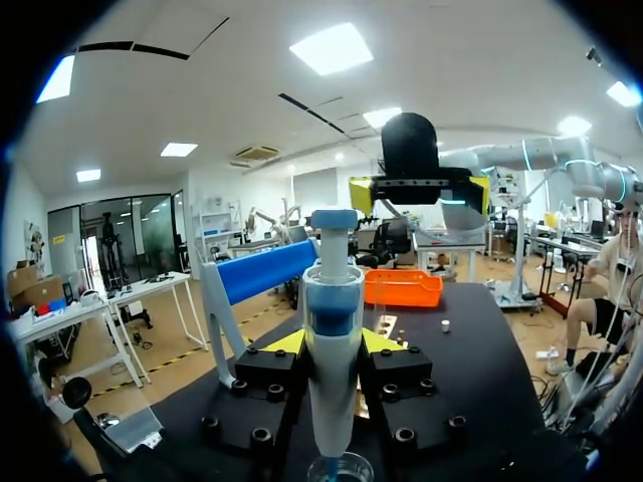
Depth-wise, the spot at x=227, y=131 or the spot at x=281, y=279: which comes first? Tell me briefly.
The spot at x=281, y=279 is closer.

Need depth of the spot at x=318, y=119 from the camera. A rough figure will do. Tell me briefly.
Depth: 2.9 m.

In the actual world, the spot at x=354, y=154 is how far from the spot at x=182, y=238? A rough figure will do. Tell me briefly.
roughly 5.0 m

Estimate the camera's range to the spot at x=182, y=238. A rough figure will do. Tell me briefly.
Depth: 4.7 m.

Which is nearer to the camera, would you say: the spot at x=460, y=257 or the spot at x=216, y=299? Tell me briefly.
The spot at x=216, y=299, I think.

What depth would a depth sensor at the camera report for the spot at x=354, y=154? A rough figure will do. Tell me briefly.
It's roughly 4.7 m from the lens.

